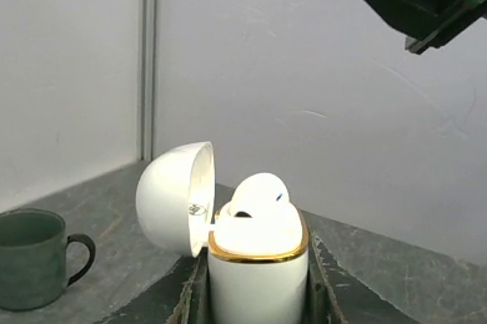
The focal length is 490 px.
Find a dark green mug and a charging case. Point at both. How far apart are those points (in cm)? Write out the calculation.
Dark green mug: at (15, 289), depth: about 53.0 cm
Charging case: at (256, 254), depth: about 10.7 cm
Gap in the image plane: about 29.1 cm
Depth gap = 53.0 - 10.7 = 42.3 cm
Total distance = sqrt(gap in the image plane^2 + depth gap^2) = sqrt(29.1^2 + 42.3^2) = 51.3 cm
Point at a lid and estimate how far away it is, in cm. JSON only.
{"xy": [176, 186], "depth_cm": 12.1}
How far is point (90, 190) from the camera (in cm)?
85.5
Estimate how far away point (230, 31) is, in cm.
88.7
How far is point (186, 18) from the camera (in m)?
0.921
